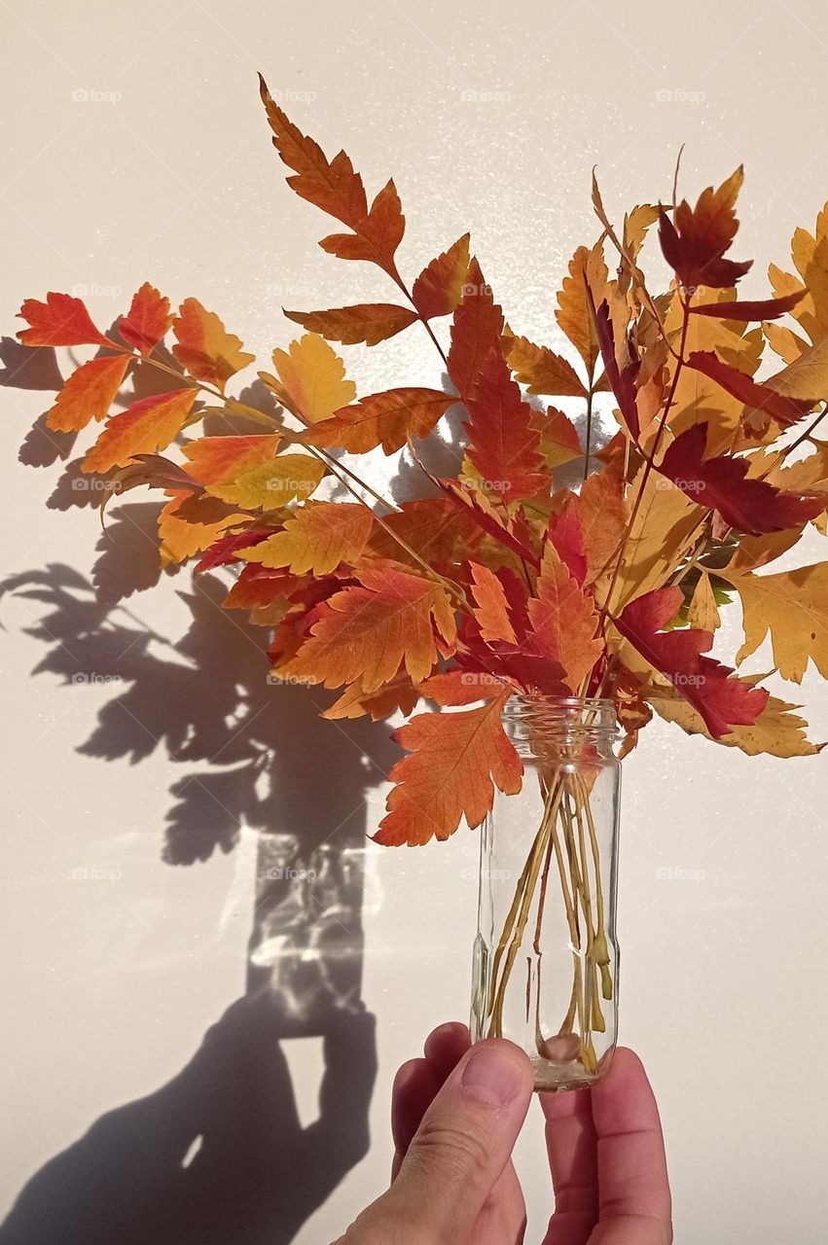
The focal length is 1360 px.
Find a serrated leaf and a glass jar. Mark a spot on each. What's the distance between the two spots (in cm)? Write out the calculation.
Serrated leaf: pixel (315, 538), depth ~ 45.0 cm
Glass jar: pixel (555, 894), depth ~ 48.1 cm
Difference in the image plane ~ 14.9 cm
Depth difference = 48.1 - 45.0 = 3.1 cm
Straight-line distance = sqrt(difference in the image plane**2 + depth difference**2) = sqrt(14.9**2 + 3.1**2) = 15.2 cm
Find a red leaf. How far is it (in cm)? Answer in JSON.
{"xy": [734, 488], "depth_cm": 40.7}
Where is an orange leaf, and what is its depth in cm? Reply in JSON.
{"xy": [377, 631], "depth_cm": 43.7}
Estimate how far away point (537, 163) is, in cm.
65.1
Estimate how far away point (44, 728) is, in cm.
61.4
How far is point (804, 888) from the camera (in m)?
0.649
